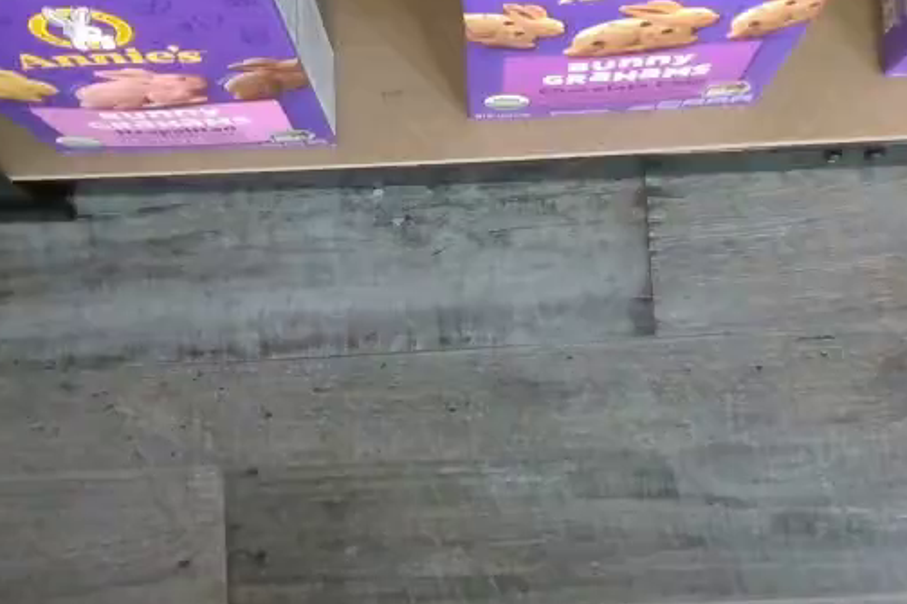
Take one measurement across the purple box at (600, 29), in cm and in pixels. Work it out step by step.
True span ~ 13.7 cm
Endpoints: (466, 29), (803, 29)
Apparent span = 803 - 466 = 337 px
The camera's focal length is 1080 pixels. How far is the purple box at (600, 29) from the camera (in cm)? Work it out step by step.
Distance = focal length * true span / apparent span = 1080 * 13.7 / 337 = 43.9 cm
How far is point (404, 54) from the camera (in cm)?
54.0
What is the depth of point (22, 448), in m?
0.609
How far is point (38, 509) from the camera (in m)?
0.606
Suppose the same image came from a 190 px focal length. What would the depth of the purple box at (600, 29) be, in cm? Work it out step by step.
Distance = focal length * true span / apparent span = 190 * 13.7 / 337 = 7.7 cm
